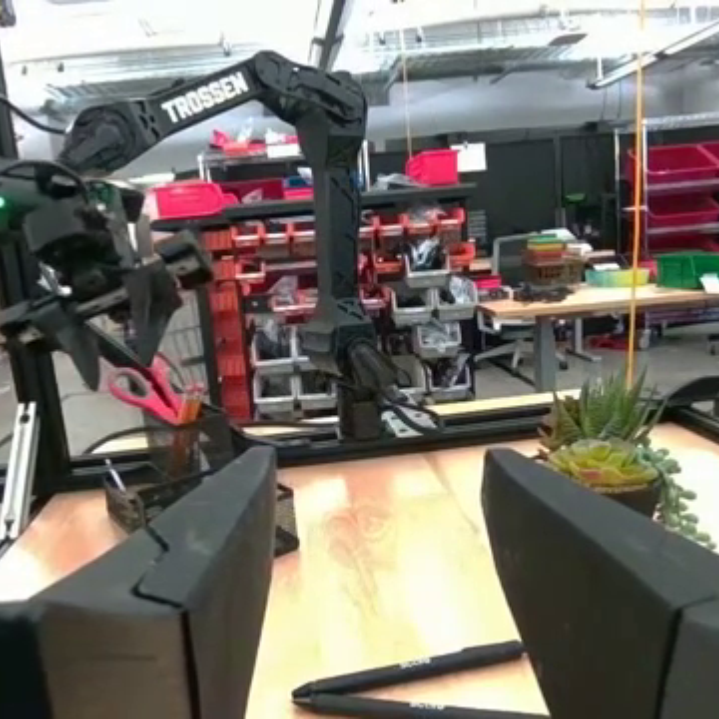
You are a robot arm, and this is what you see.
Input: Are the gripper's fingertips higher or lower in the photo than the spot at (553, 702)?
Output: Higher
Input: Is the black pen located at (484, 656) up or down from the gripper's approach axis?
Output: Down
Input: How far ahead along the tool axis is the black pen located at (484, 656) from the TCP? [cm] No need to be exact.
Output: Roughly 20 centimetres
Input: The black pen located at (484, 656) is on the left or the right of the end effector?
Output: Right
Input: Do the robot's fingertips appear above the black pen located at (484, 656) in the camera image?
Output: Yes
